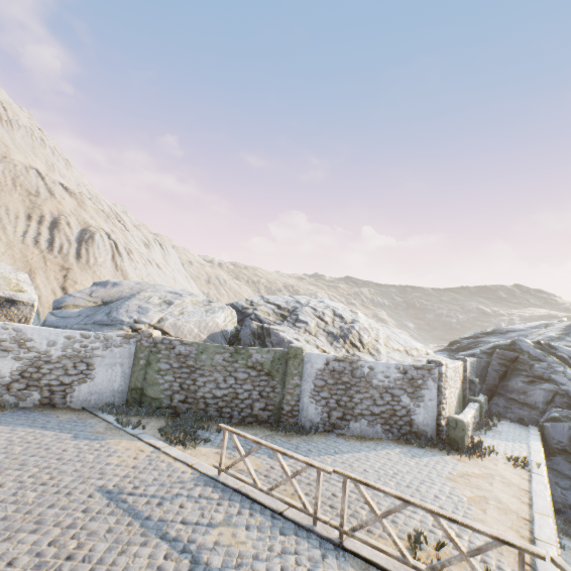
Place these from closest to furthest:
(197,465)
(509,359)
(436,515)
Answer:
(436,515) → (197,465) → (509,359)

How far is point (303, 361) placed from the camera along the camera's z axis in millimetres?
13369

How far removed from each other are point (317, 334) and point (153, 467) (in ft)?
43.3

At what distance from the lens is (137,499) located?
734 centimetres

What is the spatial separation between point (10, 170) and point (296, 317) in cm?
4661

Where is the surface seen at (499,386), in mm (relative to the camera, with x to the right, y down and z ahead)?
(13381, 6305, 20039)

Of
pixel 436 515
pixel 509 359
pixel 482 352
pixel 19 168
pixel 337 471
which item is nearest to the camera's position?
pixel 436 515

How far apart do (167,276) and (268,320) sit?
39923mm

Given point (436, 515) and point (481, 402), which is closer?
point (436, 515)

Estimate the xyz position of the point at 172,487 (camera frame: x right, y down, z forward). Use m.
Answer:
(-2.68, 4.80, 7.97)

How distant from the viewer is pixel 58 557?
5.55 m

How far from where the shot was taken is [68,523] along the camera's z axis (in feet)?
21.0

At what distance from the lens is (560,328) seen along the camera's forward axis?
24037mm

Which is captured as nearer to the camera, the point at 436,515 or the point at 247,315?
the point at 436,515

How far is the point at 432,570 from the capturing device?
555cm

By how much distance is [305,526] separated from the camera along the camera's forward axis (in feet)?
22.5

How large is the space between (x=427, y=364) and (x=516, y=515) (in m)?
5.77

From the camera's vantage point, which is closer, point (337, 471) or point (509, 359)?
point (337, 471)

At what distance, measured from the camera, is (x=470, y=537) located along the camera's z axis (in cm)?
706

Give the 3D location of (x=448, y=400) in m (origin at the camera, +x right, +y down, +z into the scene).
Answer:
(7.41, 5.18, 14.68)

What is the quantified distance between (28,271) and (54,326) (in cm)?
2186

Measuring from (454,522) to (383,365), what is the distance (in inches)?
318

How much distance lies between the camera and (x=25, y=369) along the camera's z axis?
1288 centimetres
